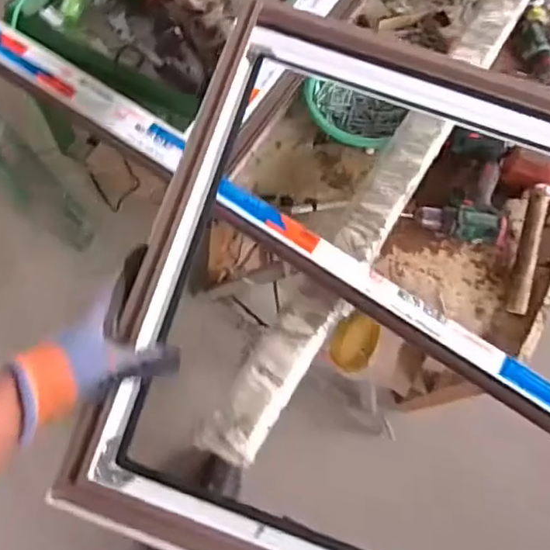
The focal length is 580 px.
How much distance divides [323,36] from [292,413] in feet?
3.650

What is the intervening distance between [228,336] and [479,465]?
2.026 ft

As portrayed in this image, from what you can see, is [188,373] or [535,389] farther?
[188,373]

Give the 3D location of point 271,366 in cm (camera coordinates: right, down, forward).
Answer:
(-1.1, 10.2, 74.3)

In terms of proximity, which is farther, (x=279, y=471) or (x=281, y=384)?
(x=279, y=471)

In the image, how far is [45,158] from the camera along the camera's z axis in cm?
151.0

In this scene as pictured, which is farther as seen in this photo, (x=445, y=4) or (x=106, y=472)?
(x=445, y=4)

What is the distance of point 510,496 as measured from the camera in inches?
56.47

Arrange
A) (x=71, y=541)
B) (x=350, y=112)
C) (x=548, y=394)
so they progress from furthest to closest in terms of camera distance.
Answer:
(x=71, y=541)
(x=350, y=112)
(x=548, y=394)

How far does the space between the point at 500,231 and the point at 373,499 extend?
798 millimetres

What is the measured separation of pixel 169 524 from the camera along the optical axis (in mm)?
481

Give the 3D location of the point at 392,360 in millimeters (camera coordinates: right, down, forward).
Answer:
(230, 160, 1326)

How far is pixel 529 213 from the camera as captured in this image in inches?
41.78

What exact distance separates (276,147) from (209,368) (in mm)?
706

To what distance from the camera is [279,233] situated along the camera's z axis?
708 millimetres

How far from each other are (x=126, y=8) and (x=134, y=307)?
816 mm

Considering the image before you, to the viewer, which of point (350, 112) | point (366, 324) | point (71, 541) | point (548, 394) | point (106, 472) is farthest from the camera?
point (71, 541)

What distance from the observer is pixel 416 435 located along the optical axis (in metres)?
1.519

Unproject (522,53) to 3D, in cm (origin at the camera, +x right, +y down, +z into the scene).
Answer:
(48.2, -44.5, 116.0)

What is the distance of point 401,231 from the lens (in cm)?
105.8

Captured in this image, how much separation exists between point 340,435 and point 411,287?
65.3 centimetres

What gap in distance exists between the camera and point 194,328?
5.094 ft

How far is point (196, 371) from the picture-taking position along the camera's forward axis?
5.136 feet
